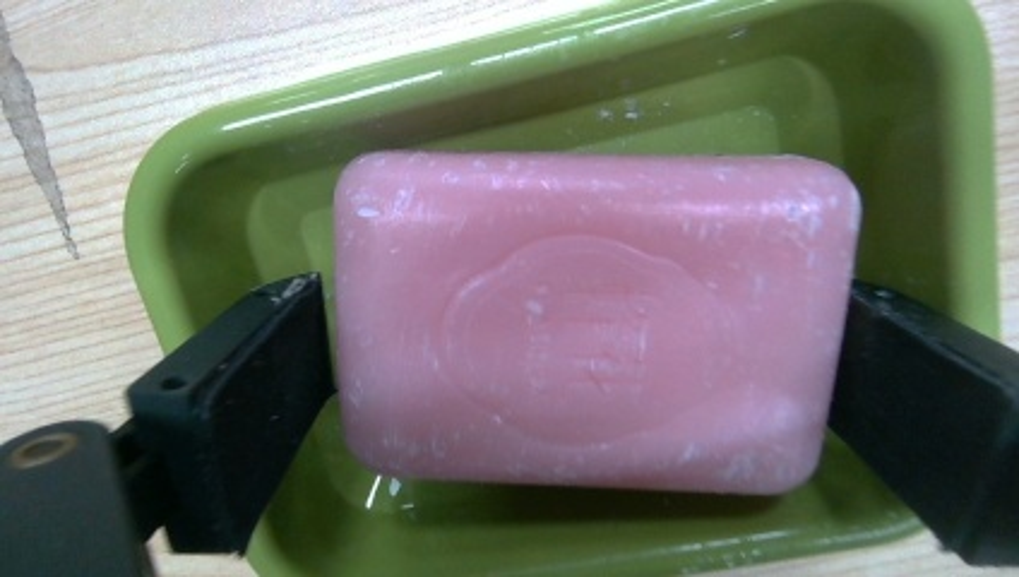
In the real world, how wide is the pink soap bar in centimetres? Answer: Approximately 4.6 centimetres
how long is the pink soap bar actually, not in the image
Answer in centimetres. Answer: Approximately 7.0 centimetres
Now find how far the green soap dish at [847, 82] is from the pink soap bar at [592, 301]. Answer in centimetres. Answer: Approximately 5.8 centimetres
